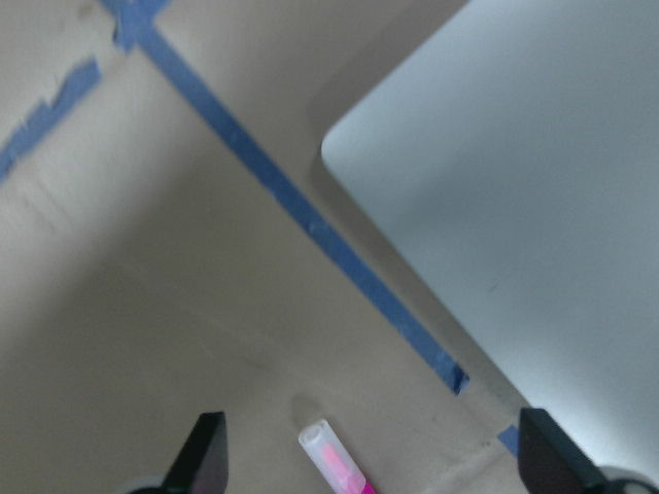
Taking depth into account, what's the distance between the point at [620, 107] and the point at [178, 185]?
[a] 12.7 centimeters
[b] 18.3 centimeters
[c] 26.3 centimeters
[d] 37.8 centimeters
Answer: b
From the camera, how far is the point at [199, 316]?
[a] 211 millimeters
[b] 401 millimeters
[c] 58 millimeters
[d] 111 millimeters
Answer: a
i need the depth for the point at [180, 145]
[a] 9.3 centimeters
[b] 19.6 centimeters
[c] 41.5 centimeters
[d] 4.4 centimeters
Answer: b
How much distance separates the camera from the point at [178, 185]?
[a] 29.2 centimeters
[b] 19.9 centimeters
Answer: b
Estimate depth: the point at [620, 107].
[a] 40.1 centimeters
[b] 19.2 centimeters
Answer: b
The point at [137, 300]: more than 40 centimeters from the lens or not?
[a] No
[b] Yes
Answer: a
